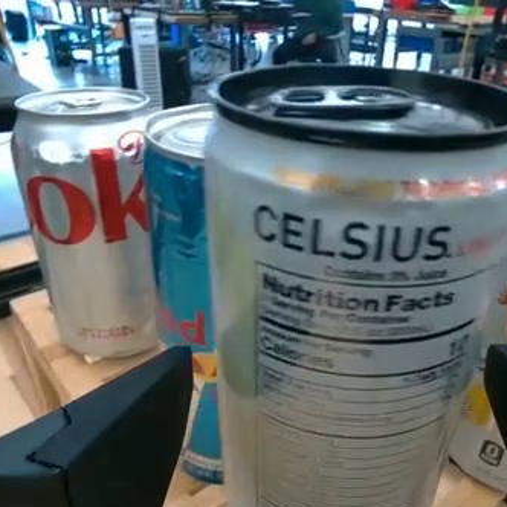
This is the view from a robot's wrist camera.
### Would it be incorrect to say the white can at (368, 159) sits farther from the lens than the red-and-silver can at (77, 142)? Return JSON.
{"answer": "yes"}

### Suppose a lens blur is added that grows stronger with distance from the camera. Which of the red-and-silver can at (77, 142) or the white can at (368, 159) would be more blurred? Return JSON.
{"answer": "the red-and-silver can"}

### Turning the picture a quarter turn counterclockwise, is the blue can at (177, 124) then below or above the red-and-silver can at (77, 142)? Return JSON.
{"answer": "above"}

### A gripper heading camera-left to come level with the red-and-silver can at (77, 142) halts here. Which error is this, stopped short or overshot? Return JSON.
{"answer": "stopped short"}

